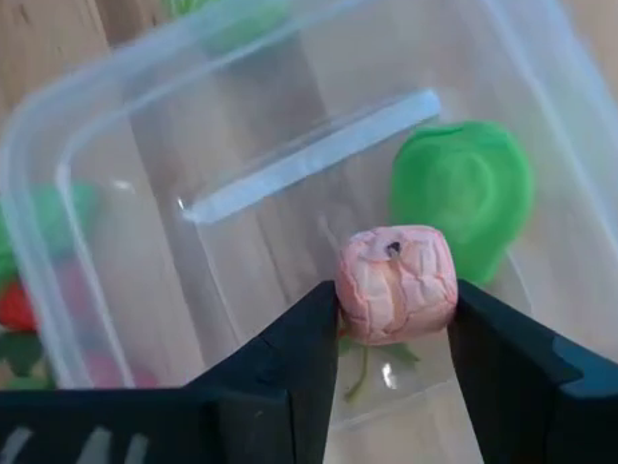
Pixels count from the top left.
Prompt: Relative to the gripper, how far over to the left or right is the red strawberry near column 11, row 312 in cm?
Response: left: 15.1 cm

Prompt: What is the projected distance from the fingertips to the red strawberry near column 11, row 312 along the approach direction in cm?
Response: 5.5 cm

Prompt: teleop check: sideways distance from claw to the round pink toy fruit near column 395, row 265 in cm?
Response: left: 0.2 cm

Prompt: In the tool frame, what's the up-or-down component of the offset to the round pink toy fruit near column 395, row 265 from the tool axis in cm?
Response: up: 1.4 cm

